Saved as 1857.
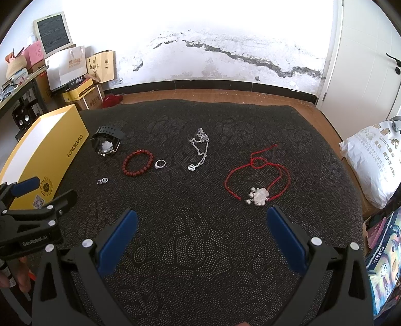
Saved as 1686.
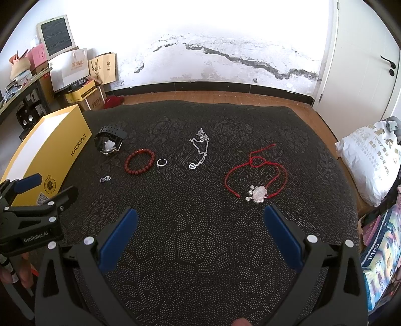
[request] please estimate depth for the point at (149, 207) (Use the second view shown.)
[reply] About 9.0 inches.
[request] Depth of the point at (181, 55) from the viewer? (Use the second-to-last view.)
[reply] About 48.3 inches.
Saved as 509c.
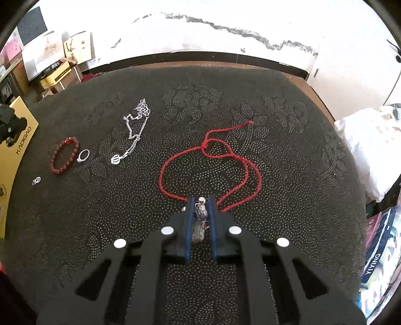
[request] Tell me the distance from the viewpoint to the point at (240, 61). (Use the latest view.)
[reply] About 46.9 inches.
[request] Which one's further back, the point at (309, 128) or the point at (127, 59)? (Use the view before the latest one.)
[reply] The point at (127, 59).
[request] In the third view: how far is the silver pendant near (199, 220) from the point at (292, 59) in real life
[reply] About 67.4 inches.
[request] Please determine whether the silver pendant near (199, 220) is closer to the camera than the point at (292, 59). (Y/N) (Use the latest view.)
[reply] Y.
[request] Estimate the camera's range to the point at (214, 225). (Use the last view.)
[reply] About 3.4 inches.
